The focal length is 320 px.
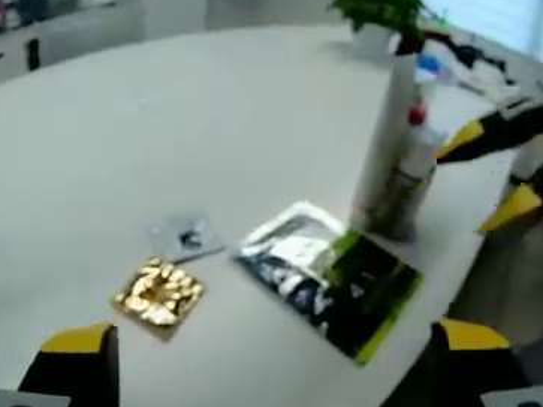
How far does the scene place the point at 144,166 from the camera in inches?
15.34

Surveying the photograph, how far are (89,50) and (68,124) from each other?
0.727 metres

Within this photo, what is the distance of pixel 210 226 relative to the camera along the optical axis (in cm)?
31.8

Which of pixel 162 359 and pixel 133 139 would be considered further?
pixel 133 139

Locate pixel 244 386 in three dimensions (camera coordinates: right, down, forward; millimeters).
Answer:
(-18, 131, 199)

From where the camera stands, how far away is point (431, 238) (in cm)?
33.0

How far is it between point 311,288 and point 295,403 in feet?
0.342

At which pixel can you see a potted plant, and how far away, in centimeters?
(383,0), 88.2 centimeters

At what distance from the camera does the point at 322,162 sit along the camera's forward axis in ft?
1.417

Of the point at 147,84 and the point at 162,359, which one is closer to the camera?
the point at 162,359

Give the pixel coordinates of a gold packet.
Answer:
(159, 295)

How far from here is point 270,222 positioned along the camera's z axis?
1.084 ft

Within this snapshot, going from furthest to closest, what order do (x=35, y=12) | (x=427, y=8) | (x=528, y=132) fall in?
(x=35, y=12), (x=427, y=8), (x=528, y=132)

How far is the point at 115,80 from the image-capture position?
650 mm

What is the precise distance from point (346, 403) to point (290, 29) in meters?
1.484

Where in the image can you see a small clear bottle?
(415, 174)

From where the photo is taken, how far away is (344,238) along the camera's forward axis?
1.039 feet

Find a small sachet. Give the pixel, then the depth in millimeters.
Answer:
[186, 235], 305 millimeters

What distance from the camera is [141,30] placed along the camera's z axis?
3.403ft

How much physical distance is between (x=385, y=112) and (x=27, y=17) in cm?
393.1

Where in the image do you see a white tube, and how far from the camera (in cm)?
[388, 144], 25.8 cm

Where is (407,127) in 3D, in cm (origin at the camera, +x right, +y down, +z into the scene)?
(12.6, -6.8, 26.8)
